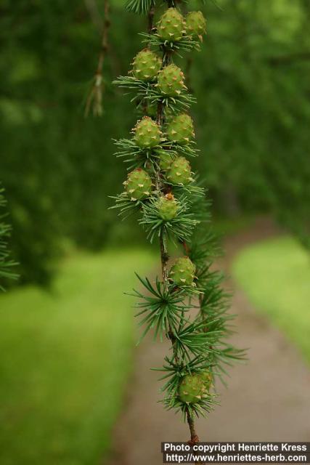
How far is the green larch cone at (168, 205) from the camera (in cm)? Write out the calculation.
Endpoints: (167, 193), (167, 221)
Actual span ≈ 2.1 cm
Apparent span = 221 - 193 = 28 px
Focal length ≈ 1130 px
Depth = focal length · actual span / apparent span = 1130 · 2.1 / 28 = 84.8 cm
